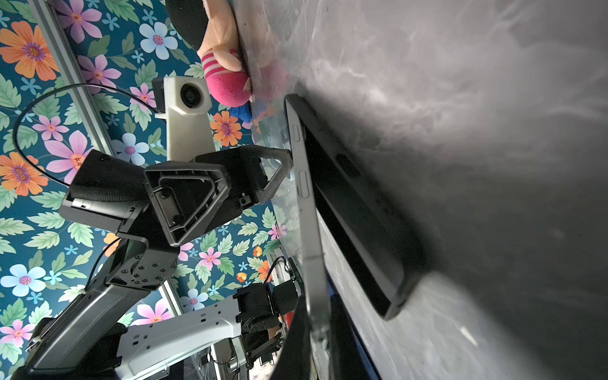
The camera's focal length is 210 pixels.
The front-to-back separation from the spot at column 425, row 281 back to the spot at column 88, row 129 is 45.6 centimeters.
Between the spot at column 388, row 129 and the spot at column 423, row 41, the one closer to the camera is the spot at column 423, row 41.
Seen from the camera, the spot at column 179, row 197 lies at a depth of 18.1 centimeters.
